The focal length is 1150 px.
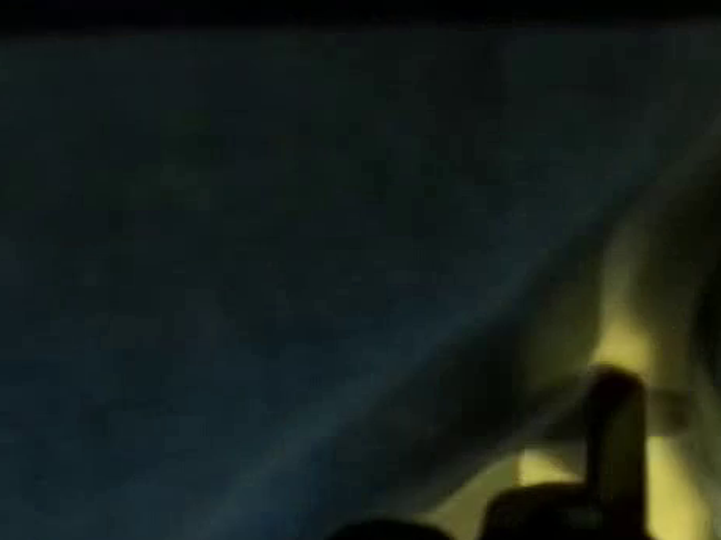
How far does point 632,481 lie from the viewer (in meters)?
0.13

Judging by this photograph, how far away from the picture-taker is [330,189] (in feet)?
0.31

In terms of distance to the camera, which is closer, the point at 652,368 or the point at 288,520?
the point at 288,520

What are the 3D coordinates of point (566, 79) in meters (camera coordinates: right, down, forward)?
(0.017, -0.016, 0.095)

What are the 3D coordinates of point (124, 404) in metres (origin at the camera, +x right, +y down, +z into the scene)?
(-0.018, 0.011, 0.098)

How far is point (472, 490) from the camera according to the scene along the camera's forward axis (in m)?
0.14

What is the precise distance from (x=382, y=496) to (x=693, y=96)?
5.4 centimetres

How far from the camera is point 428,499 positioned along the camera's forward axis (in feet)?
0.42

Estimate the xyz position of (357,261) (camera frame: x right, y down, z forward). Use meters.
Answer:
(0.000, -0.001, 0.098)

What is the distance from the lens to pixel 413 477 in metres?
0.12

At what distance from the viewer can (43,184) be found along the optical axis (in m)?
0.09

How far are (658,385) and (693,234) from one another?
2.6 cm

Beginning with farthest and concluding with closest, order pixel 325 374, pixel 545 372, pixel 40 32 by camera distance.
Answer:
pixel 545 372 > pixel 325 374 > pixel 40 32

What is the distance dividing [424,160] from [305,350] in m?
0.02

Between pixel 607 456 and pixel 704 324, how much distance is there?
0.066ft

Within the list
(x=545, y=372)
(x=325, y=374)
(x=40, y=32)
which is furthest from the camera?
(x=545, y=372)

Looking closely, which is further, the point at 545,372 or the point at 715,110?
the point at 545,372

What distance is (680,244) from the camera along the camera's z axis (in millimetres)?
128

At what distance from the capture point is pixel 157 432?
0.10m

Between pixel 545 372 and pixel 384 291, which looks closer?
pixel 384 291

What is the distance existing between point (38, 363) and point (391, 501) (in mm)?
46

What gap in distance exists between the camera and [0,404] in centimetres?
9.4
